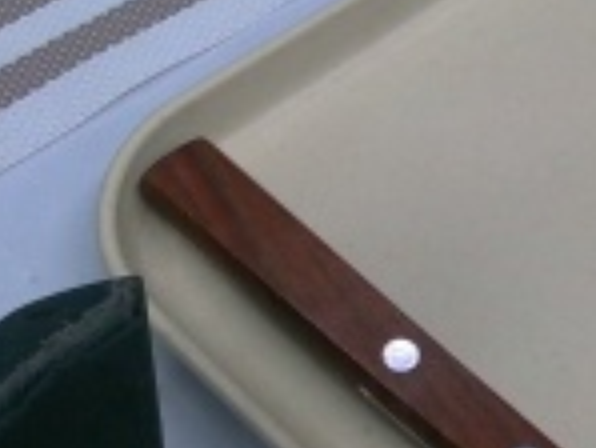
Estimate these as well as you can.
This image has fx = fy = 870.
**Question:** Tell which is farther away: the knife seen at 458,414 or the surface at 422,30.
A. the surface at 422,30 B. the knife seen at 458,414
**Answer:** A

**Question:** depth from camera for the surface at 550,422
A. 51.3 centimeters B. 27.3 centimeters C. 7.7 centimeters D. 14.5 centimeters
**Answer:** D

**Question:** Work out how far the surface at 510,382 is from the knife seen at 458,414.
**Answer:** 1.7 centimeters

